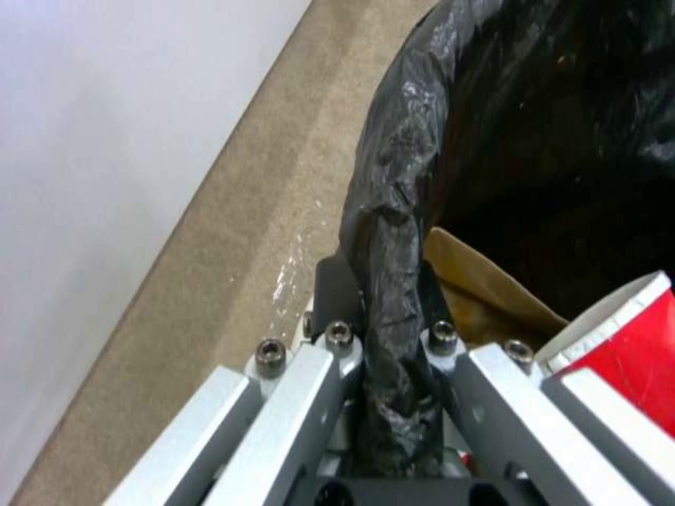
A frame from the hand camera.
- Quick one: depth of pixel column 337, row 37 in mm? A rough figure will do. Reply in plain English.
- I'd estimate 892 mm.
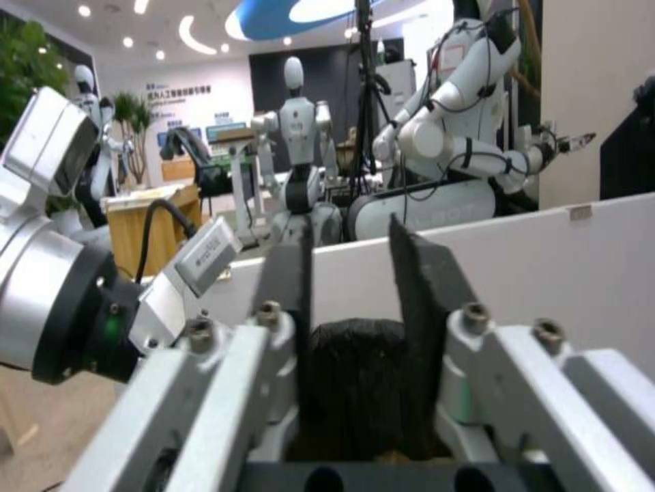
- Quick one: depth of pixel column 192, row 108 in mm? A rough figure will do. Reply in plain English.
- I'd estimate 6003 mm.
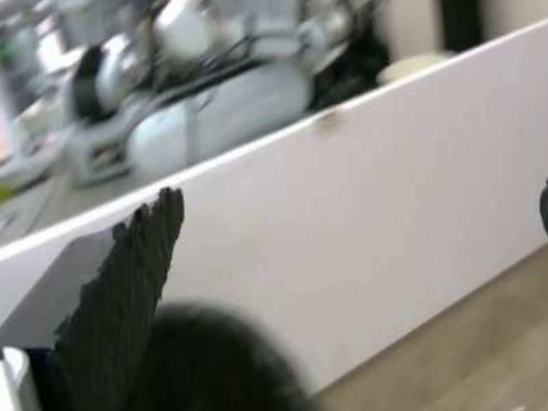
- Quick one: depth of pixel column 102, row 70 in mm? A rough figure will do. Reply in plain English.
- I'd estimate 2295 mm.
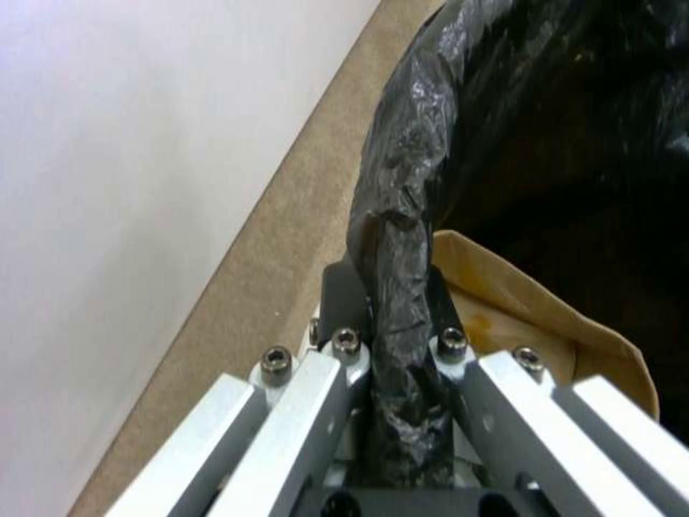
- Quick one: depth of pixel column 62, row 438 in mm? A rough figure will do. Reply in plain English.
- I'd estimate 396 mm.
